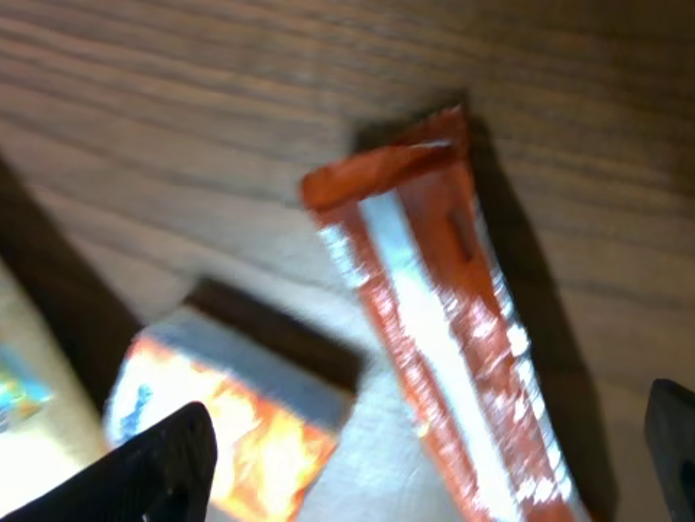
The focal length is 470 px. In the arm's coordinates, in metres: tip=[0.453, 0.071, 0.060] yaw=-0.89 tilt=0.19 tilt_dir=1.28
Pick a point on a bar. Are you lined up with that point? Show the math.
Bar: pixel (437, 315)
Going straight down, the gripper lands at: (432, 342)
Offset right in the image ≈ 0.001 m
Offset up in the image ≈ 0.008 m
Image right, in the arm's axes = (cos(yaw), sin(yaw)) = (cos(-0.89), sin(-0.89)) = (0.629, -0.777)
Image up, in the arm's axes = (-sin(yaw), cos(yaw)) = (0.777, 0.629)
Move = offset right × image right + offset up × image up = 0.001 × (0.629, -0.777) + 0.008 × (0.777, 0.629) = (0.007, 0.004) m
Goal = tip + move = (0.453, 0.071) + (0.007, 0.004) = (0.460, 0.075) m
Length of the move = √(0.007² + 0.004²) = 0.008 m
Lined up (within 0.02 m)? 0.008 < 0.02, so yes
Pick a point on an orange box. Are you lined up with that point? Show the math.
Orange box: pixel (225, 392)
Going straight down, the gripper lands at: (432, 342)
Offset right in the image ≈ -0.067 m
Offset up in the image ≈ -0.023 m
Image right, in the arm's axes = (cos(yaw), sin(yaw)) = (cos(-0.89), sin(-0.89)) = (0.629, -0.777)
Image up, in the arm's axes = (-sin(yaw), cos(yaw)) = (0.777, 0.629)
Move = offset right × image right + offset up × image up = -0.067 × (0.629, -0.777) + (-0.023) × (0.777, 0.629) = (-0.060, 0.038) m
Goal = tip + move = (0.453, 0.071) + (-0.060, 0.038) = (0.393, 0.109) m
Length of the move = √((-0.060)² + 0.038²) = 0.071 m
Lined up (within 0.02 m)? 0.071 ≥ 0.02, so no
